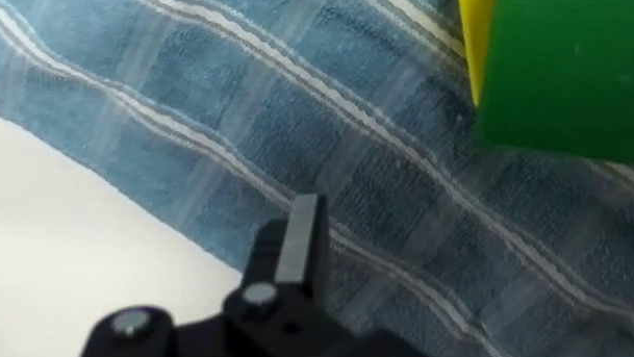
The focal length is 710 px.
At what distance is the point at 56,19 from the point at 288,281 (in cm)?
24.1

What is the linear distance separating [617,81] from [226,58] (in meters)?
0.184

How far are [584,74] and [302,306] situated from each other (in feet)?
0.329

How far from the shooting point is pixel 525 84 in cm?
17.7

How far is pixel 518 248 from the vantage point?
305 mm

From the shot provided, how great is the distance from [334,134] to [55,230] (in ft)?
0.572

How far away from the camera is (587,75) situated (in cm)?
17.1

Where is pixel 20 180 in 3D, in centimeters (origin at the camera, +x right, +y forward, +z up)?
(-15.3, 38.5, 0.0)

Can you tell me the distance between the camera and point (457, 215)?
0.315 meters

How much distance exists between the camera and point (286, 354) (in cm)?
10.2

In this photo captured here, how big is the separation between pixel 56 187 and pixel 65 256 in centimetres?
4.5

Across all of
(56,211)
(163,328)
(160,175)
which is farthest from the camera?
(56,211)

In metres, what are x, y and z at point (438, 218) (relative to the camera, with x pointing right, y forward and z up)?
(0.055, 0.319, -0.018)

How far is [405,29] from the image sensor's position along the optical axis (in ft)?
0.912

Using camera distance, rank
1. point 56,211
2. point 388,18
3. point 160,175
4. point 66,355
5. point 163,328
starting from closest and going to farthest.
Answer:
point 163,328
point 388,18
point 160,175
point 56,211
point 66,355

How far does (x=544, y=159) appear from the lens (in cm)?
28.9

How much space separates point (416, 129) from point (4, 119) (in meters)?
0.207

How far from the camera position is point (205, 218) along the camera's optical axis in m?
0.360

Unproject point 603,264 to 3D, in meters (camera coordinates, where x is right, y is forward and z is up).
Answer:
(0.123, 0.299, -0.037)

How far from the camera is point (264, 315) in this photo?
4.41 inches

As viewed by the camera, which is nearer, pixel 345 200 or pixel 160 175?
pixel 345 200

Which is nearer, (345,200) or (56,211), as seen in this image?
(345,200)

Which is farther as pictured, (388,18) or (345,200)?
(345,200)
